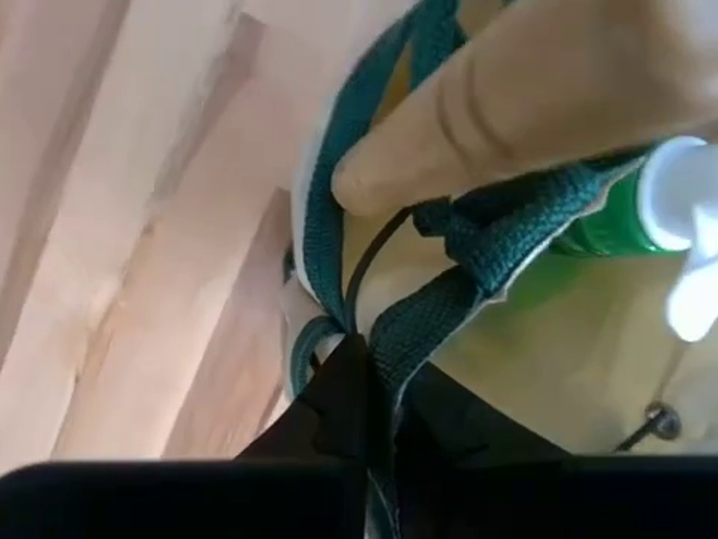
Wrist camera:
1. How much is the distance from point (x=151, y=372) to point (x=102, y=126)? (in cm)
12.1 centimeters.
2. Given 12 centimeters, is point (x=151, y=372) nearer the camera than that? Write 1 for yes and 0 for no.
0
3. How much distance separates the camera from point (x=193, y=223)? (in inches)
9.0 inches.
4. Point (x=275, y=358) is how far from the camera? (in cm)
24.6 centimeters.
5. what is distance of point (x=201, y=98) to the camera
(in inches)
8.6 inches.
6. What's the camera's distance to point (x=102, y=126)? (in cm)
21.4 centimeters.
